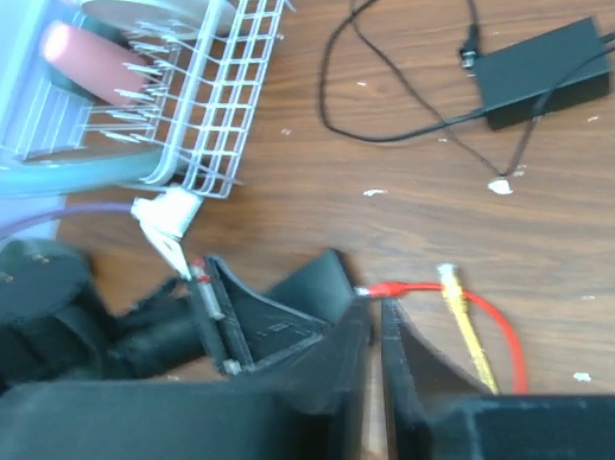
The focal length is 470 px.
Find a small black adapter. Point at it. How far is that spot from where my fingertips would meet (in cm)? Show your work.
Where the fingertips would meet: pixel (371, 304), depth ~ 14.9 cm
Small black adapter: pixel (513, 75), depth ~ 39.8 cm
Ahead = object depth - fingertip depth = 39.8 - 14.9 = 24.9 cm
Right of the fingertips ~ 11.9 cm
Down from the fingertips ~ -16.6 cm
Straight-line distance = sqrt(ahead**2 + right**2 + down**2) = sqrt(24.9**2 + 11.9**2 + (-16.6)**2) = 32.2 cm
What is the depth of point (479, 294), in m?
0.406
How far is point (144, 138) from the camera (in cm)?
63.7
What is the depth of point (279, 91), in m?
0.556
